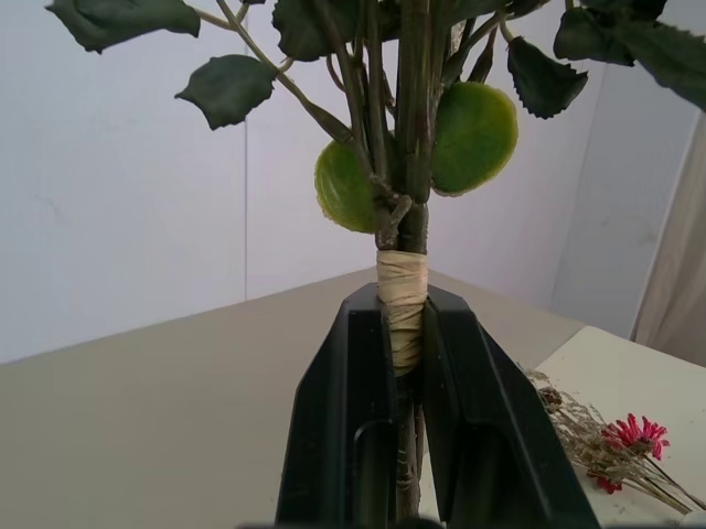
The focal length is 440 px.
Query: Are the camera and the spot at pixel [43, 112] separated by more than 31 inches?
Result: no
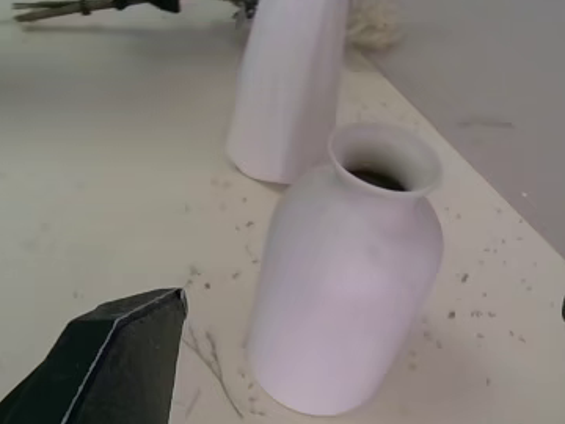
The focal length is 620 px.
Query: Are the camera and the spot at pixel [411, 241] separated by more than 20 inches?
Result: no
